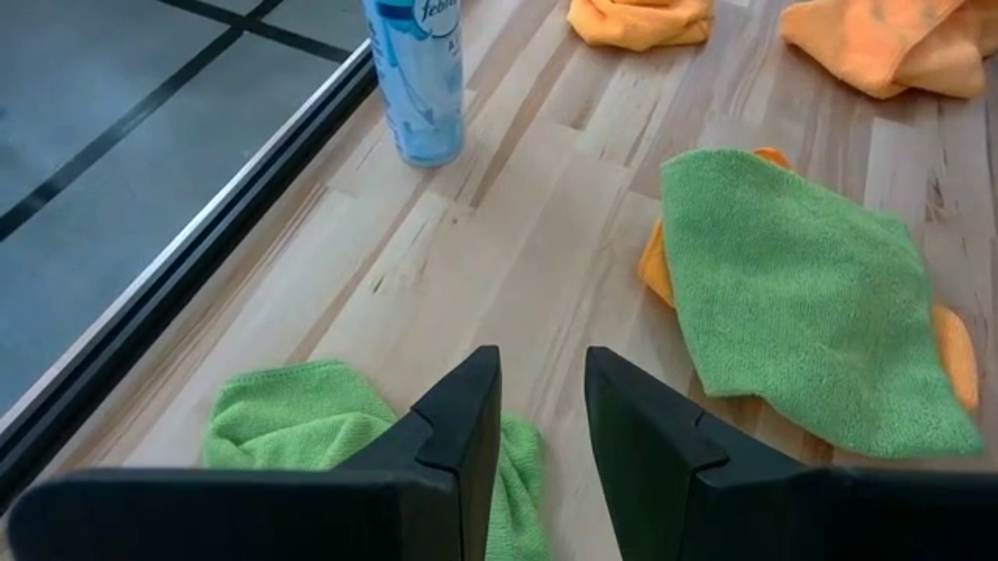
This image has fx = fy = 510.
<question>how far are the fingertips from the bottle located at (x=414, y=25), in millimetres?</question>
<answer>around 259 millimetres</answer>
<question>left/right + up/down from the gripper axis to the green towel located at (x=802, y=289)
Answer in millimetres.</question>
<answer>right 161 millimetres, down 45 millimetres</answer>
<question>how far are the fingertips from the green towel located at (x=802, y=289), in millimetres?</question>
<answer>around 242 millimetres</answer>
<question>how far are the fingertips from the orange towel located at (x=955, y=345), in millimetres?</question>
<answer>around 340 millimetres</answer>
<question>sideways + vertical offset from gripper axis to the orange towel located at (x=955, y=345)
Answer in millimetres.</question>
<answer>right 272 millimetres, down 87 millimetres</answer>
